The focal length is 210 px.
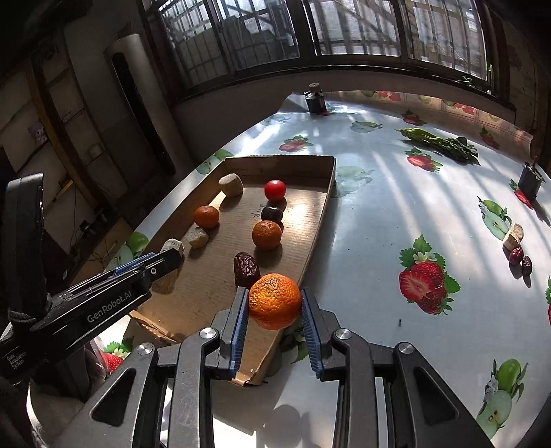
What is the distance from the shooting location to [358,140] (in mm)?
382

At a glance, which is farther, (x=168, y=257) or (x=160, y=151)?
(x=160, y=151)

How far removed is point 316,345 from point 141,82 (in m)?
1.990

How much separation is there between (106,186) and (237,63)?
1501 millimetres

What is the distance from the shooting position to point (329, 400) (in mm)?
125

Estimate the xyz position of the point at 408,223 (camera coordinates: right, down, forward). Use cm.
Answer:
(16.5, -1.8, 21.8)

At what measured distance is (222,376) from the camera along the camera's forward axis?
6.4 cm

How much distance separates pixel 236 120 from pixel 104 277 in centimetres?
161.3

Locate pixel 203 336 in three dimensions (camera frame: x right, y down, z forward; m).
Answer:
(-0.028, 0.040, 0.076)

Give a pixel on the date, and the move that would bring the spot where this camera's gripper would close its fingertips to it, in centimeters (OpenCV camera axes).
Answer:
(246, 265), offset (-2.5, -1.0, 7.0)

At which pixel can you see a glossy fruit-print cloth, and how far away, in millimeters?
(396, 214), 232 millimeters

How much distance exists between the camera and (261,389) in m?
0.143

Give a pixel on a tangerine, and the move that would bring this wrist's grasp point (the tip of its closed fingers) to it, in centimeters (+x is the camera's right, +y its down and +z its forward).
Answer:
(274, 301), offset (0.0, -0.4, -2.2)

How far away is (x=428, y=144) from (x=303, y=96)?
46.2cm

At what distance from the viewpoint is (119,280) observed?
0.098 metres

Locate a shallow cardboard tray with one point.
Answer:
(320, 214)

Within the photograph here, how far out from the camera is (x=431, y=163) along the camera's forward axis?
0.286 metres

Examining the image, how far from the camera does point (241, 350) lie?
82 mm

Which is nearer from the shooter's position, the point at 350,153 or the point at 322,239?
the point at 322,239

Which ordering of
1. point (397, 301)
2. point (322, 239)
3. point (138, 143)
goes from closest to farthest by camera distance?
point (397, 301), point (322, 239), point (138, 143)

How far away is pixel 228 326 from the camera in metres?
0.085
